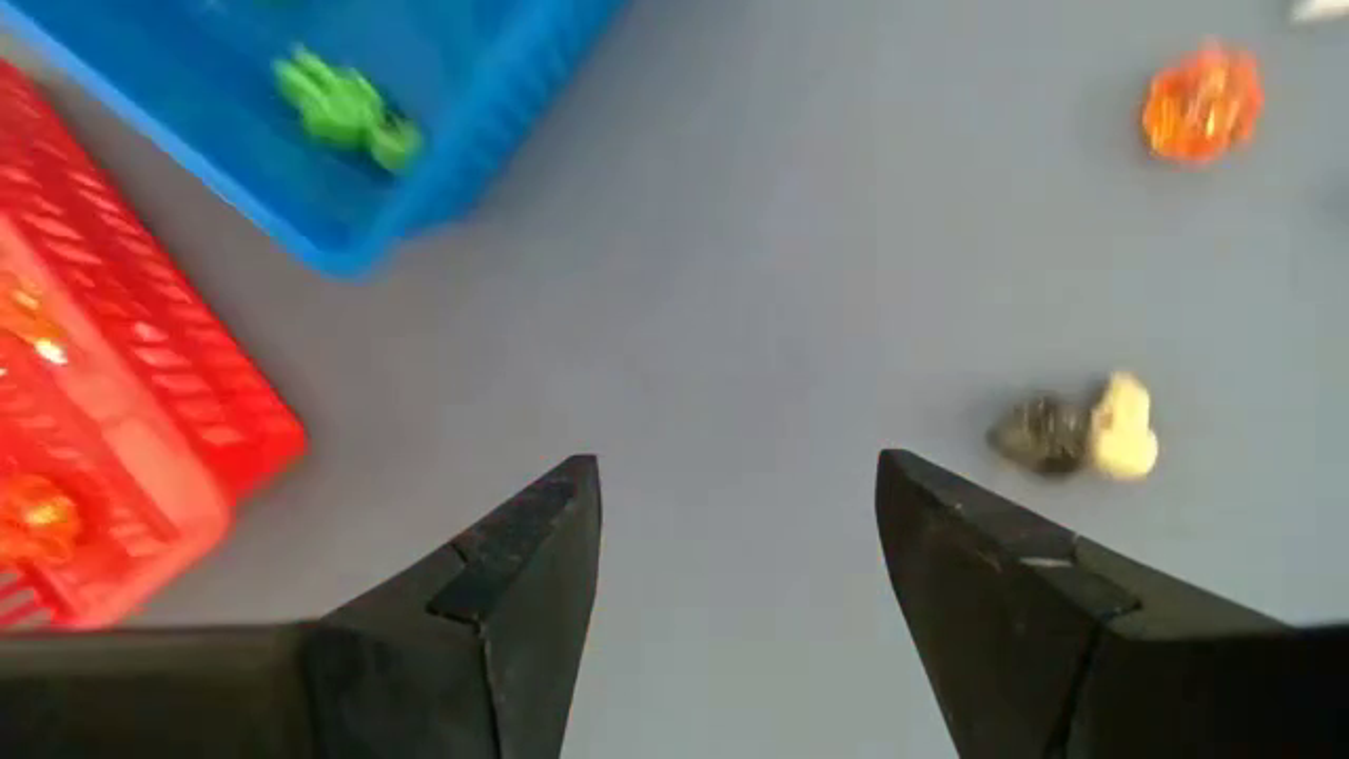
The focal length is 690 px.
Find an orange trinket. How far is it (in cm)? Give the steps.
Location: (1202, 102)
Edge pixels: (1178, 62), (1226, 151)
Apparent size = √((1226 − 1178)² + (151 − 62)²) = 101 px
True size ≈ 2.5 cm
Distance from the camera = focal length × true size ÷ apparent size = 690 × 2.5 ÷ 101 = 17.1 cm
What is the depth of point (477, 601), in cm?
6.3
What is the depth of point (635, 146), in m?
0.175
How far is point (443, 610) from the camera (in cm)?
6.1
